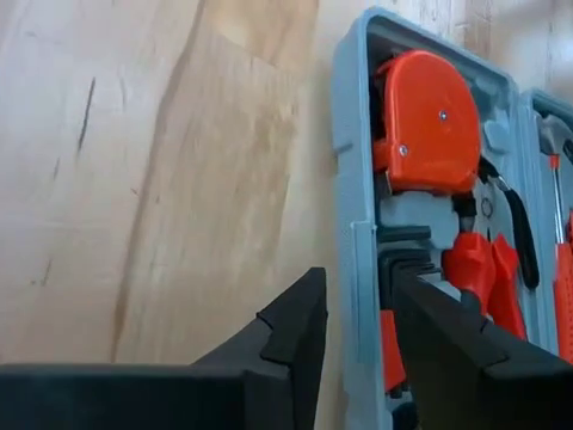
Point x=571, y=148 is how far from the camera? 23.8 cm
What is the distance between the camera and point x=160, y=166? 11.7 cm
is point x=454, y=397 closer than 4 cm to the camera nope
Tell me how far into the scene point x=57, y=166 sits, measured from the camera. 10.3 cm
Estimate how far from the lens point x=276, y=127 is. 14.1 cm
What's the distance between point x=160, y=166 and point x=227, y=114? 2.9 cm
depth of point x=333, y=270 14.8 cm
